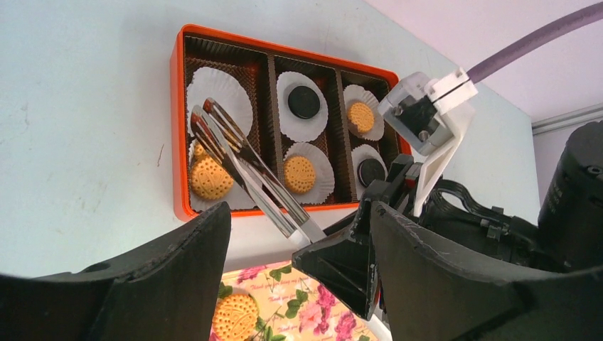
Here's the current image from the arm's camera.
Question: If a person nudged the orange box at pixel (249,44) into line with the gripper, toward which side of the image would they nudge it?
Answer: right

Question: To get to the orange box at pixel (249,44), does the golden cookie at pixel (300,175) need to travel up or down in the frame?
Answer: up

